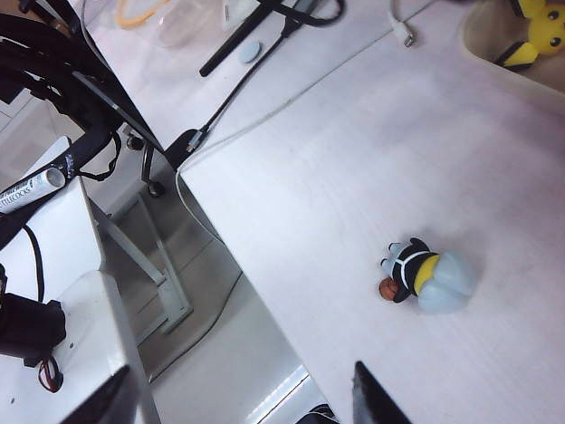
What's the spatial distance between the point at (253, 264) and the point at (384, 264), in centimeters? ~12.5 cm
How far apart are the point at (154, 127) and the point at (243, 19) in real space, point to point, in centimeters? ~18.6 cm
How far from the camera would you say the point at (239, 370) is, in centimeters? ~127.7 cm
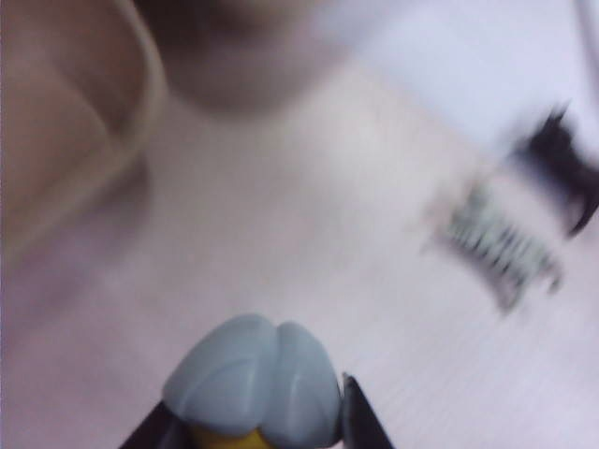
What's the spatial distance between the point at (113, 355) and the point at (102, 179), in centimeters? ~7.7 cm
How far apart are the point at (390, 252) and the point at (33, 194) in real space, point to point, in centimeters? ~16.2 cm
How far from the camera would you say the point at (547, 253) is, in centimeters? ~20.9 cm
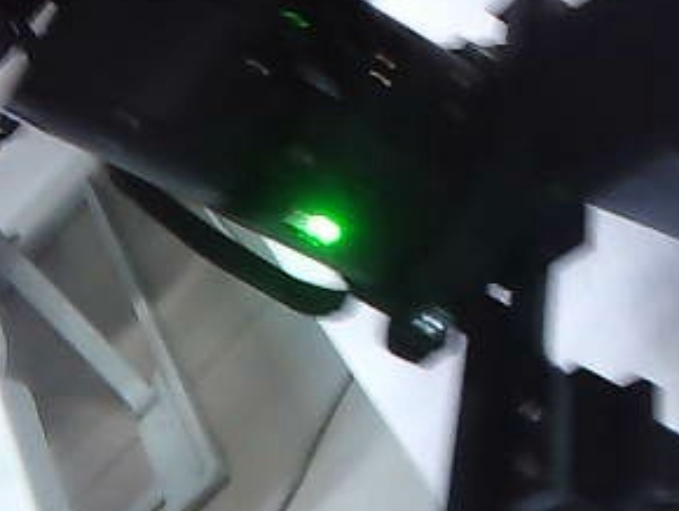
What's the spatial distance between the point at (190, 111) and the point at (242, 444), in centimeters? ~137.3 cm
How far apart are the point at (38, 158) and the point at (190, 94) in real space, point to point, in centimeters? ~205.2 cm
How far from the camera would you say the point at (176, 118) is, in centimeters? ~19.8 cm
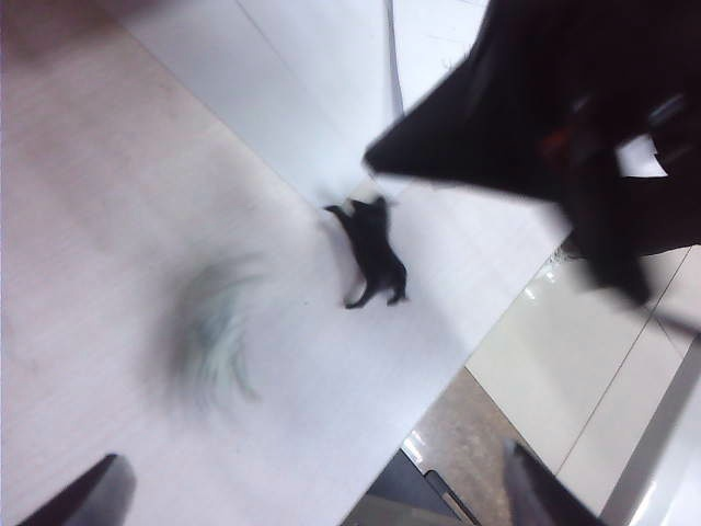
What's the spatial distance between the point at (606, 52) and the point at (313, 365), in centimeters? ~16.9 cm
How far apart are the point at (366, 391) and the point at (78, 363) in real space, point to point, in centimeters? ~12.5 cm
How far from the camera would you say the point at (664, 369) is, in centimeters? ~142.8 cm
